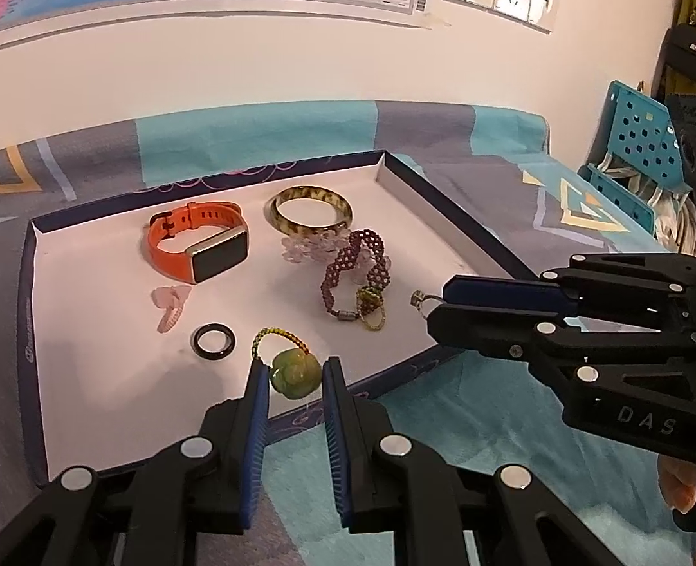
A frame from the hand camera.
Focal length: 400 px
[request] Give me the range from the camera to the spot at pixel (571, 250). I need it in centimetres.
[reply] Close to 34.0 centimetres.
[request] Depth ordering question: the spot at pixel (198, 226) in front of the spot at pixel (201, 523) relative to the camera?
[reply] no
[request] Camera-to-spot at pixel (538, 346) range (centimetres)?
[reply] Close to 12.5 centimetres.
